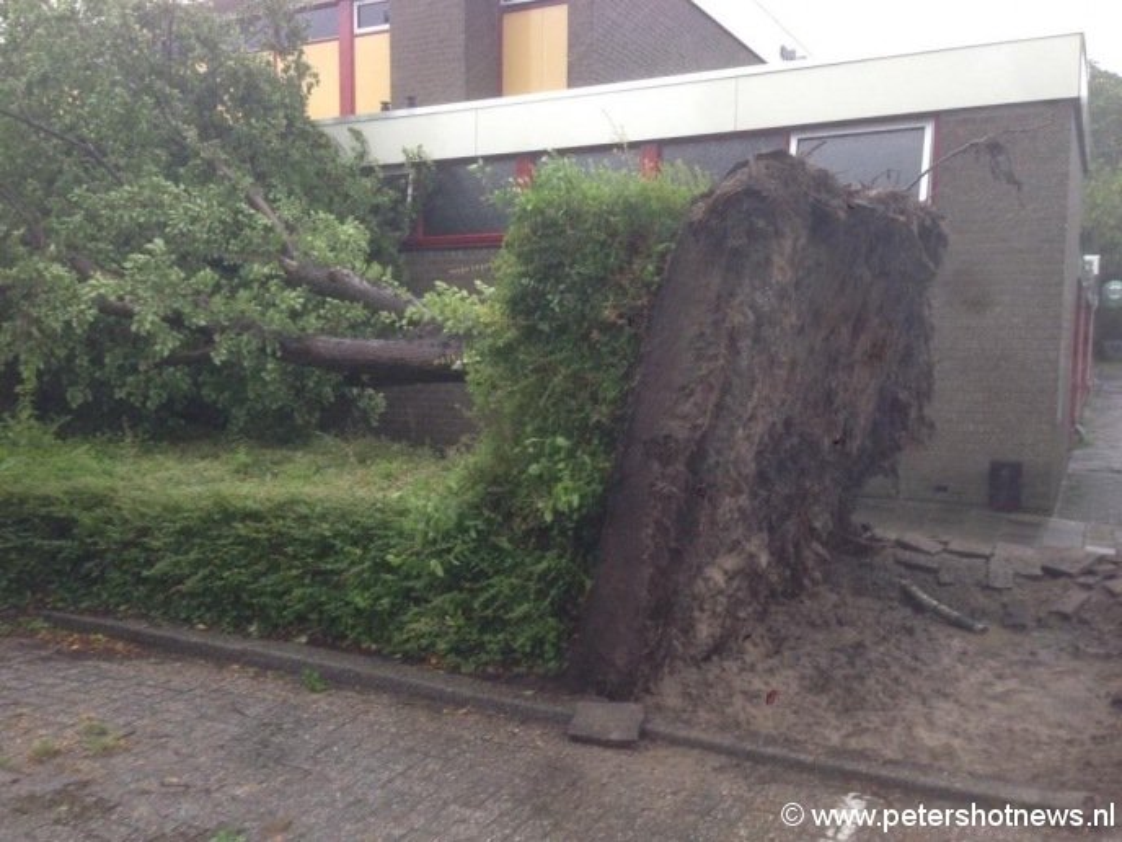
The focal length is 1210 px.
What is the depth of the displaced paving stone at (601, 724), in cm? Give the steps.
Edge pixels: (569, 721), (643, 726)
Real size ≈ 33.3 cm
Apparent size = √((643 - 569)² + (726 - 721)²) = 74 px
Depth = focal length × real size / apparent size = 1210 × 33.3 / 74 = 544.5 cm
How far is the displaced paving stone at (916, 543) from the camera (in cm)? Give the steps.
Edge pixels: (897, 538), (942, 548)
Real size ≈ 29.5 cm
Apparent size = √((942 - 897)² + (548 - 538)²) = 46 px
Depth = focal length × real size / apparent size = 1210 × 29.5 / 46 = 776.0 cm
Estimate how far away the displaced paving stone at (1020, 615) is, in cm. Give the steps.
Edge pixels: (1001, 615), (1034, 615)
Real size ≈ 18.6 cm
Apparent size = 1034 - 1001 = 33 px
Depth = focal length × real size / apparent size = 1210 × 18.6 / 33 = 682.0 cm
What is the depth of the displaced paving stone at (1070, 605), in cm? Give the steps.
Edge pixels: (1057, 616), (1085, 590)
Real size ≈ 21.5 cm
Apparent size = √((1085 - 1057)² + (616 - 590)²) = 38 px
Depth = focal length × real size / apparent size = 1210 × 21.5 / 38 = 684.6 cm
